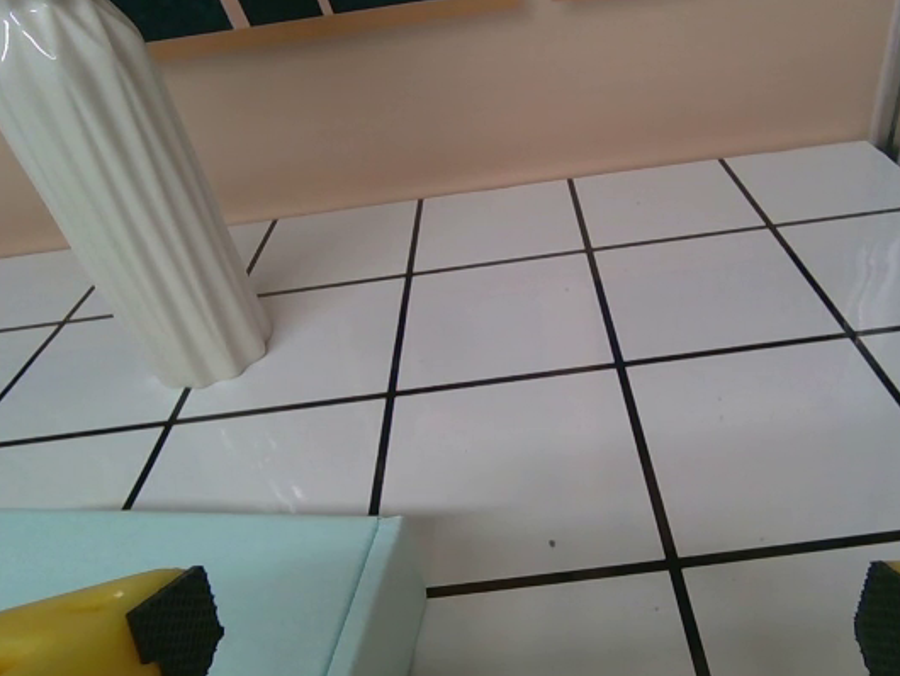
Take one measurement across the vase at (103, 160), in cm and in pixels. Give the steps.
Real span: about 5.9 cm
Opposite edges: (40, 196), (179, 118)
Span in pixels = sqrt((179 - 40)^2 + (196 - 118)^2) = 159 px
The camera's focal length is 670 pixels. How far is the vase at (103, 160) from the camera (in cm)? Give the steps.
Distance from the camera = focal length * real span / span in pixels = 670 * 5.9 / 159 = 24.9 cm
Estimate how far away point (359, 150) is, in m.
0.465
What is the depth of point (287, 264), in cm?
39.8
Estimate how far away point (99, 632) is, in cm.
7.1
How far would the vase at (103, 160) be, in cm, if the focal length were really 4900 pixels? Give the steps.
Distance from the camera = focal length * real span / span in pixels = 4900 * 5.9 / 159 = 181.8 cm
